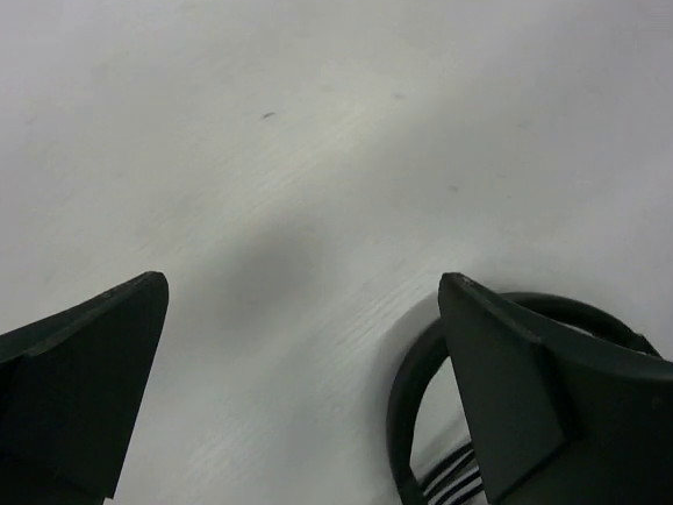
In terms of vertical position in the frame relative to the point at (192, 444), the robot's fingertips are further up.
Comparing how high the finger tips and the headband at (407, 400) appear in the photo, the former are higher.
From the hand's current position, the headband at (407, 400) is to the right.
